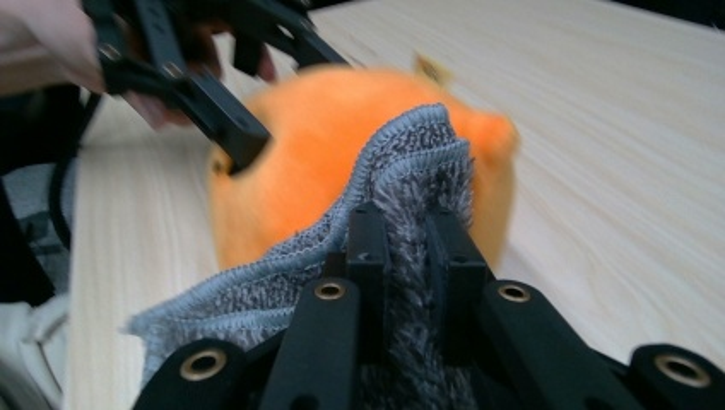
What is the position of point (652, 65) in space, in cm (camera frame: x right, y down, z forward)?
(26.5, -12.7, 33.7)

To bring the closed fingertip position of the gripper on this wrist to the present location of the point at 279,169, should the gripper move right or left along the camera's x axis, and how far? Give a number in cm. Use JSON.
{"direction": "left", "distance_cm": 3.9}

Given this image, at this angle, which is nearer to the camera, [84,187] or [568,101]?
[84,187]

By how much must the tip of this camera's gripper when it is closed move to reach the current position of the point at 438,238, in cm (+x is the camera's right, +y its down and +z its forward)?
(0.8, 0.1, -2.9)

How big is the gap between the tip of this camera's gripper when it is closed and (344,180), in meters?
0.026

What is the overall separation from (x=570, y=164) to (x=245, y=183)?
21.3cm

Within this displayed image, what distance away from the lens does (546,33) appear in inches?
15.85

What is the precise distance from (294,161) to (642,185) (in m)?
0.221

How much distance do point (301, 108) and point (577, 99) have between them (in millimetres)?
262

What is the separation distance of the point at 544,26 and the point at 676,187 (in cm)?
27.1

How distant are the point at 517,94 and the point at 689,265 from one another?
0.598 feet

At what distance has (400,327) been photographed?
0.084 meters

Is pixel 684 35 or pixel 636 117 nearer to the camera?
pixel 636 117

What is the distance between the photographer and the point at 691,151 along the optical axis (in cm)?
25.0

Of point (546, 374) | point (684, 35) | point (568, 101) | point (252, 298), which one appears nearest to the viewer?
point (546, 374)

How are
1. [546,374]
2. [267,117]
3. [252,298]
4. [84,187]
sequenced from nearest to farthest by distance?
1. [546,374]
2. [252,298]
3. [267,117]
4. [84,187]

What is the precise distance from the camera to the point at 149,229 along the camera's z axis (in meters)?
0.232

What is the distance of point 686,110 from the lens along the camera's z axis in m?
0.284

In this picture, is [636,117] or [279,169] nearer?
[279,169]

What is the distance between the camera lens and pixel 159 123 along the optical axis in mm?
207

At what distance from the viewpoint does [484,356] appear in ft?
0.222

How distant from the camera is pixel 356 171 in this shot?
0.379 feet

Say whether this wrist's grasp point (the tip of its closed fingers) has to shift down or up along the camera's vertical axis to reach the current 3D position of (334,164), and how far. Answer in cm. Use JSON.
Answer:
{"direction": "up", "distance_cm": 2.0}

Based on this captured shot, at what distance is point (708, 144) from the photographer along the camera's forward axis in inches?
9.97

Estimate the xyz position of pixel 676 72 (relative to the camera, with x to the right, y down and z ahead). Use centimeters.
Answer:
(27.7, -11.7, 32.6)

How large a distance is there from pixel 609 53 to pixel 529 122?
0.159 meters

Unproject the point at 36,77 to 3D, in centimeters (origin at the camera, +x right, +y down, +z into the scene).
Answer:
(-22.0, -8.6, 25.0)
